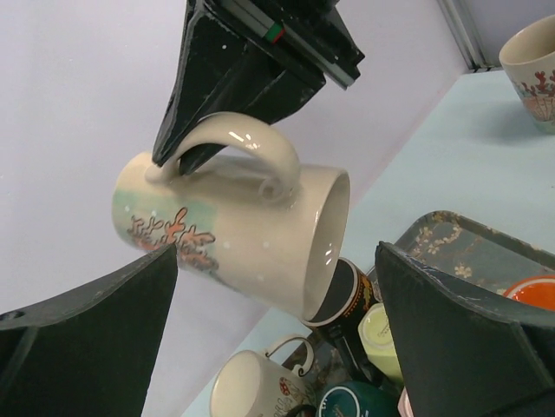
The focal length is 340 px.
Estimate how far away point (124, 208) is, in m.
0.208
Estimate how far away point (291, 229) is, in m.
0.170
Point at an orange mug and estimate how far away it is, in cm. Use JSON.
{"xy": [534, 291], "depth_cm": 30.6}
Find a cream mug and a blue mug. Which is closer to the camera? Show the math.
Cream mug: at (257, 223), depth: about 17.6 cm
Blue mug: at (351, 399), depth: about 32.7 cm
Compare the depths: 17.6 < 32.7
Closer: cream mug
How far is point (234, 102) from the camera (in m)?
0.159
